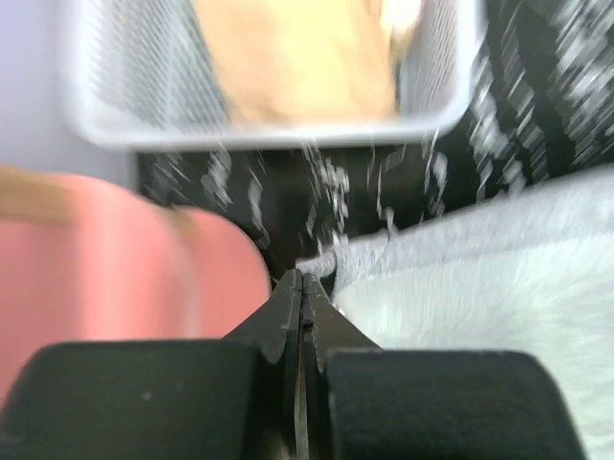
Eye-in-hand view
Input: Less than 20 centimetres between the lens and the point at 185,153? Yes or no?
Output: no
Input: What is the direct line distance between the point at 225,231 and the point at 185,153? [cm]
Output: around 11.5 centimetres
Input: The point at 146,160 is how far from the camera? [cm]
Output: around 43.6 centimetres
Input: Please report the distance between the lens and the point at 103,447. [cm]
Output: around 2.8 centimetres
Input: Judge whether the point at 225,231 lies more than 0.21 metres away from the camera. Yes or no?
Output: yes
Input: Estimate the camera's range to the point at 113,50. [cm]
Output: around 36.8 centimetres
